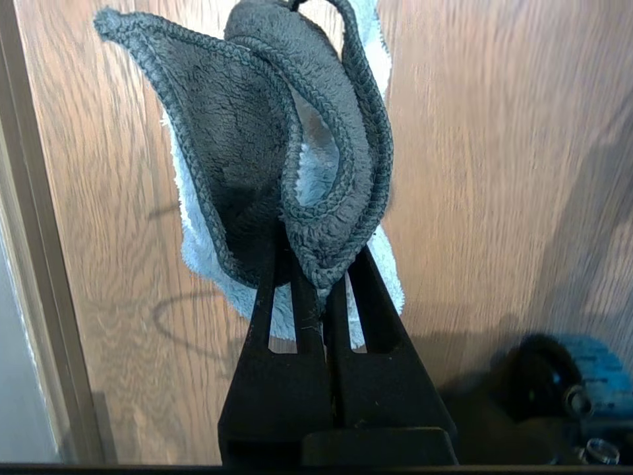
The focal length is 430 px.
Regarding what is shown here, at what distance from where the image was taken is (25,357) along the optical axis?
0.444 meters

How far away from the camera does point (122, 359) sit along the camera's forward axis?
553mm

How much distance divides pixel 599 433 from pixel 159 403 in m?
0.510

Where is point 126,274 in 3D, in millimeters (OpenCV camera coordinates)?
(-232, 45, 507)

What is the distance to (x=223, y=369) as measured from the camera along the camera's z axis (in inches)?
22.39

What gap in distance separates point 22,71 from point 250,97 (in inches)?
16.32

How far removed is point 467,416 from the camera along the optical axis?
0.499 metres

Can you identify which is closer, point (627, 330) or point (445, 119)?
point (445, 119)

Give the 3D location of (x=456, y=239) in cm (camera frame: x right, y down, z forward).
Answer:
(16.4, 0.3, 52.5)

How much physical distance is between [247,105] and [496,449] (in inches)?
16.99

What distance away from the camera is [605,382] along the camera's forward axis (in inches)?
18.29

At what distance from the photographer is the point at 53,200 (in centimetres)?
46.5

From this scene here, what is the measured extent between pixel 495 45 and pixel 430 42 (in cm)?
6.5

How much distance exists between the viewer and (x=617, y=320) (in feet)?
1.904

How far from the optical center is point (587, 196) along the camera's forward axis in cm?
51.5

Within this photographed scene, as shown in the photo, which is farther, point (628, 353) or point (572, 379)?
point (628, 353)

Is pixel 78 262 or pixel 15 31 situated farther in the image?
pixel 78 262

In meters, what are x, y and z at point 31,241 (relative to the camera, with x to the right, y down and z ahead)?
(-0.303, 0.004, 0.429)

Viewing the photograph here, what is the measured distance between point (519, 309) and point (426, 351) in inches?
5.00

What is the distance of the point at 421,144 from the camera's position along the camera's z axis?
481 mm

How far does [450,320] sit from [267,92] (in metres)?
0.501
